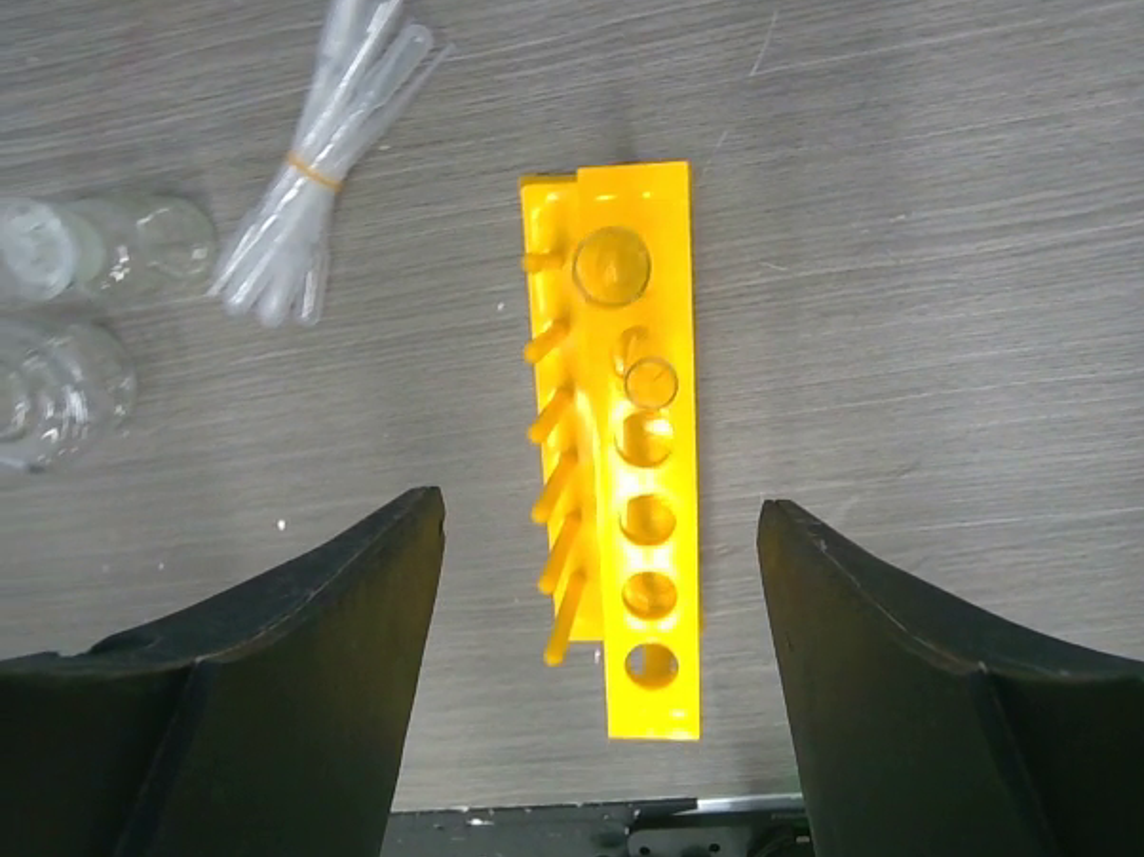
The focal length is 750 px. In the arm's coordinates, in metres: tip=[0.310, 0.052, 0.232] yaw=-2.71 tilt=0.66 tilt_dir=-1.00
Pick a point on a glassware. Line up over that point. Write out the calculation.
Glassware: at (65, 371)
Going straight down, the gripper lands at: (640, 395)
Error right in the image ≈ -0.271 m
Error up in the image ≈ -0.004 m
Image right, in the arm's axes = (cos(yaw), sin(yaw)) = (cos(-2.71), sin(-2.71)) = (-0.908, -0.418)
Image up, in the arm's axes = (-sin(yaw), cos(yaw)) = (0.418, -0.908)
Move = error right * image right + error up * image up = -0.271 * (-0.908, -0.418) + (-0.004) * (0.418, -0.908) = (0.244, 0.117) m
Goal = tip + move = (0.310, 0.052) + (0.244, 0.117) = (0.554, 0.169) m
Distance to move = sqrt(0.244^2 + 0.117^2) = 0.271 m
Lined up before the move (within 0.02 m)? 0.271 >= 0.02, so no
